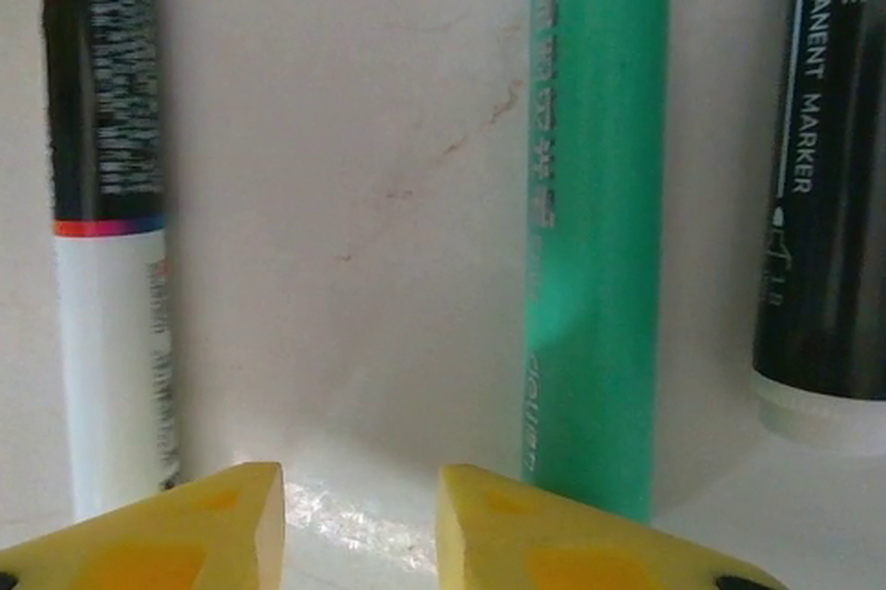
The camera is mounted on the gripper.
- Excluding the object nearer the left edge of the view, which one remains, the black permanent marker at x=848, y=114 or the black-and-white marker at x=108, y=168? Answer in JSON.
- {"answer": "the black permanent marker"}
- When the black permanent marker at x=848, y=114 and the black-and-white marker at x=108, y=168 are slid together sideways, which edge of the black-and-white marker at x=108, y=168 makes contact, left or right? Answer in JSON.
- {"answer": "right"}
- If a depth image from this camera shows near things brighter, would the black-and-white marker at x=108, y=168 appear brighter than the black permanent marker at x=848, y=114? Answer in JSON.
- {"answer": "no"}
